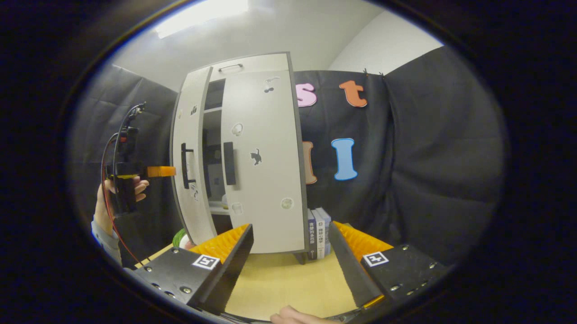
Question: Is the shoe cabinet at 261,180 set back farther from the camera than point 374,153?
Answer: no

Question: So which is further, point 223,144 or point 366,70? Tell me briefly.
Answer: Point 366,70 is further away.

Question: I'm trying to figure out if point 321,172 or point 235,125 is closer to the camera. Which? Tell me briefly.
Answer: Point 235,125 is nearer.

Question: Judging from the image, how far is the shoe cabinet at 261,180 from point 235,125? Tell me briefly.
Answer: approx 9.9 inches

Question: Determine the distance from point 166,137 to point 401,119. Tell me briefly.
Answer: About 77.9 inches apart.

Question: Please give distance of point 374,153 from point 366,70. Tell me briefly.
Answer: Estimated: 35.2 inches.

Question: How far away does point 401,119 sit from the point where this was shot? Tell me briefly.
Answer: About 31.6 inches.

